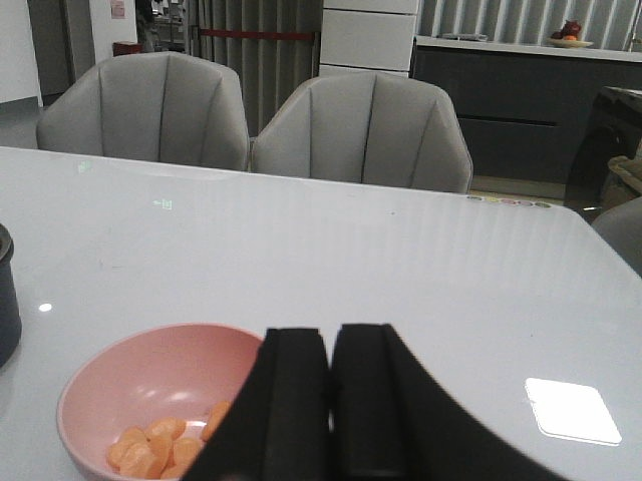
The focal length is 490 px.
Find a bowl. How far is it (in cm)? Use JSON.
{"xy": [175, 370], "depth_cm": 36.0}
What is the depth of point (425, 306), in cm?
51.7
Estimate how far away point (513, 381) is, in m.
0.415
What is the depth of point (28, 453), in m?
0.317
